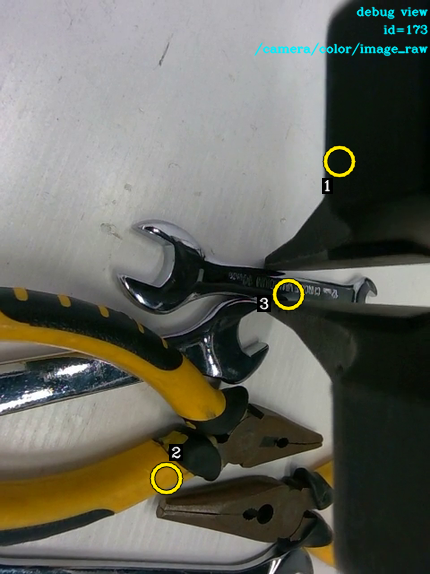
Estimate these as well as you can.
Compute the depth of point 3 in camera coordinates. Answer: approx. 14.8cm
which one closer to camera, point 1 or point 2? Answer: point 1
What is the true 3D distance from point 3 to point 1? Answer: approx. 11.7cm
